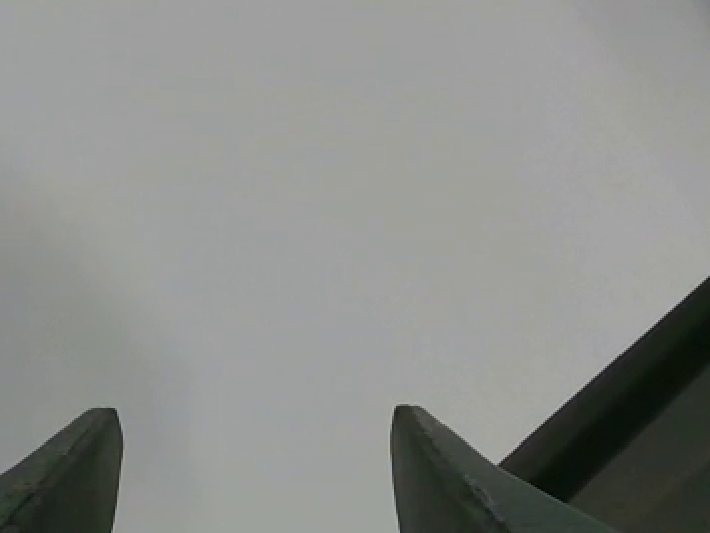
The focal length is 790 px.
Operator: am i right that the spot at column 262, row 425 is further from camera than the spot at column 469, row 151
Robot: no
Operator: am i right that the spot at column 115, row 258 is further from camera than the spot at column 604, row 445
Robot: no
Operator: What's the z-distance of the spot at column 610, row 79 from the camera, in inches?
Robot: ~15.1 inches
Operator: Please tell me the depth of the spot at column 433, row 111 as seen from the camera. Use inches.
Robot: ~13.3 inches
